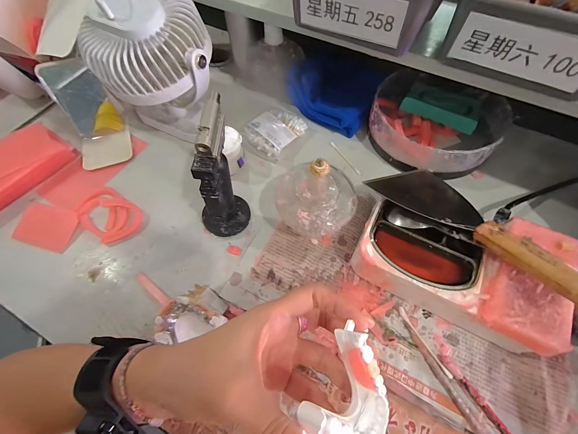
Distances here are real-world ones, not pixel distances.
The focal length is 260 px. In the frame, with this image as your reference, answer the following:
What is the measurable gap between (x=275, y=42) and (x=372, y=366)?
17.79 inches

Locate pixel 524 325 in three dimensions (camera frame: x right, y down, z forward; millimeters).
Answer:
(207, 95, 230)

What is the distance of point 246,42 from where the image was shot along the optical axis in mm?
439

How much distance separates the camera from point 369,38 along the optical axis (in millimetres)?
278

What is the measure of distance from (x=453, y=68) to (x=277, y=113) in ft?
0.767

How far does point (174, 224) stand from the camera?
344mm

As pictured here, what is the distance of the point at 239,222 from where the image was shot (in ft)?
1.095

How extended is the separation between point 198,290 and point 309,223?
0.498 feet

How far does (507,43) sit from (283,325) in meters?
0.311

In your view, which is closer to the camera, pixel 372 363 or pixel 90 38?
pixel 372 363

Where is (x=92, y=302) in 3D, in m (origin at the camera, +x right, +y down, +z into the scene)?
(-0.227, 0.098, 0.302)

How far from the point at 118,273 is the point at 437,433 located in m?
0.378

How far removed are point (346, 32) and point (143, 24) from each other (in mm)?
225

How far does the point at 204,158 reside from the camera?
22.5cm

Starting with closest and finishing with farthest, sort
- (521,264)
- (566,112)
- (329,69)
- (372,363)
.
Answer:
(372,363), (521,264), (566,112), (329,69)

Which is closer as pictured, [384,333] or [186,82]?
[384,333]

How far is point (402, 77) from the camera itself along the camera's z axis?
436 mm

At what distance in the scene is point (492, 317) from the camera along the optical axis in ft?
0.775

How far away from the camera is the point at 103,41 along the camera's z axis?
11.72 inches

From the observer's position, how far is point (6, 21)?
0.406 meters

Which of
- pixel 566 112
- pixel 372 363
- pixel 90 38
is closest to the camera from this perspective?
pixel 372 363

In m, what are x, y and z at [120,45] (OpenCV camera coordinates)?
(-0.189, -0.193, 0.293)
